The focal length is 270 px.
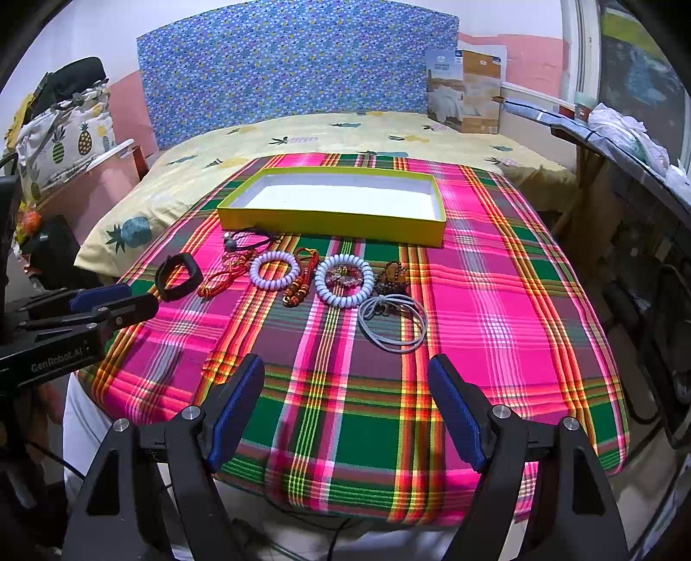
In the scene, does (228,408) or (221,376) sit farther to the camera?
(221,376)

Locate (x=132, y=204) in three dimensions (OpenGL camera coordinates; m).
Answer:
(-0.652, 0.262, -0.596)

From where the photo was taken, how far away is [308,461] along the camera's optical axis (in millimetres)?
133

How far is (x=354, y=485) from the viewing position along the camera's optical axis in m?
0.123

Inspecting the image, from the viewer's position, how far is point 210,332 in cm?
20.4

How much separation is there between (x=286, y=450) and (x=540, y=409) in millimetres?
184

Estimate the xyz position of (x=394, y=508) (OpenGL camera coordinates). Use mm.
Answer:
(29, -125, -112)

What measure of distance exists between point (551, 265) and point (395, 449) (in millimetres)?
294

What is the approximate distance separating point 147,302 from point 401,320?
0.196 m

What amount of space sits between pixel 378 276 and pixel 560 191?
110.4 centimetres

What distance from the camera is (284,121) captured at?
1.219m

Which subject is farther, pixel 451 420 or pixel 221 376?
pixel 221 376

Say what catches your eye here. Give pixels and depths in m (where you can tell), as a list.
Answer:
- brown bead bracelet (393, 274)
- black wristband (177, 275): 0.262 m
- yellow tray (332, 222): 0.285 m
- printed box (466, 95): 1.030 m
- blue patterned headboard (297, 64): 1.067 m

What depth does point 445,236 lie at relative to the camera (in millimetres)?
299

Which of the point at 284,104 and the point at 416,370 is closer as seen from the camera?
the point at 416,370

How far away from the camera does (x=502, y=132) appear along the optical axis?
1186 mm

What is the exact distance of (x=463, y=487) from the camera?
0.379 ft

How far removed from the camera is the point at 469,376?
0.562 feet
